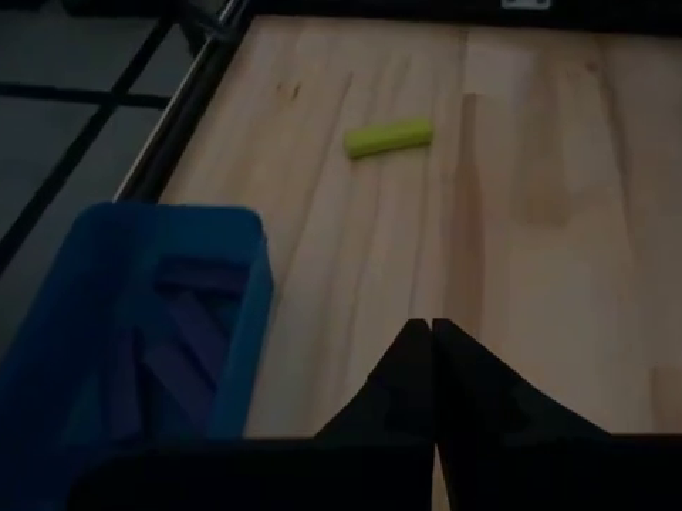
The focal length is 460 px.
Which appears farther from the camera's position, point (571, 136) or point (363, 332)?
point (571, 136)

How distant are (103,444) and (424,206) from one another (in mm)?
275

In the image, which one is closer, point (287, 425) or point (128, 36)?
point (287, 425)

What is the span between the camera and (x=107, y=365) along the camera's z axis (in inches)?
12.72

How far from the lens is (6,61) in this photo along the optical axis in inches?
81.69

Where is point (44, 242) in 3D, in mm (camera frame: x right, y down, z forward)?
(-922, -42, 1532)

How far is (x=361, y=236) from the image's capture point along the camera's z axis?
362 millimetres

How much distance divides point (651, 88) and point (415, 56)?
0.234m

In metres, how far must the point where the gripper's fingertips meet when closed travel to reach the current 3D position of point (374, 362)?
0.206

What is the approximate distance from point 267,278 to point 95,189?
1527 millimetres

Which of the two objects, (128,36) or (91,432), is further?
(128,36)

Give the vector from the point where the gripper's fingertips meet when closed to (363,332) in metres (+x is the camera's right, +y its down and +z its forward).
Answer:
(-0.006, 0.034, 0.211)

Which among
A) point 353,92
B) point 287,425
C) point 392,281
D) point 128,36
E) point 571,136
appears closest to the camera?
point 287,425

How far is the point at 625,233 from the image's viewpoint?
0.335 meters

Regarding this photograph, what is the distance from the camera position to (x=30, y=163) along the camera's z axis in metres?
1.726

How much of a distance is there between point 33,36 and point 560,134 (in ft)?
8.193

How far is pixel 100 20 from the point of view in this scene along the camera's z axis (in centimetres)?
218.0

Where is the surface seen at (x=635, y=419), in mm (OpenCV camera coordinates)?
(183, 102, 265)

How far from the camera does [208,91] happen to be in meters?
0.470

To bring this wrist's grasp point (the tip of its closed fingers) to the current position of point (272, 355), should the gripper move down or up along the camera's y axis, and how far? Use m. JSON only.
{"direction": "down", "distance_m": 0.048}

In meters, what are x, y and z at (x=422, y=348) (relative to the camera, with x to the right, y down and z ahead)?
(0.015, 0.017, 0.084)

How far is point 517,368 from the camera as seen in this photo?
0.958 feet

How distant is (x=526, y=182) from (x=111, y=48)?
2.184m

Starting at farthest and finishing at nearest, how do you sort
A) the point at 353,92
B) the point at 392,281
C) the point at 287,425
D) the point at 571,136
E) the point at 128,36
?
the point at 128,36, the point at 353,92, the point at 571,136, the point at 392,281, the point at 287,425

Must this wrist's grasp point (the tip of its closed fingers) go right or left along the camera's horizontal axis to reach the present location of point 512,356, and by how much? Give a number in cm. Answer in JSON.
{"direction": "right", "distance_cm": 9.3}

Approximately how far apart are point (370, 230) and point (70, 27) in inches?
94.45

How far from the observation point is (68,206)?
160.1 centimetres
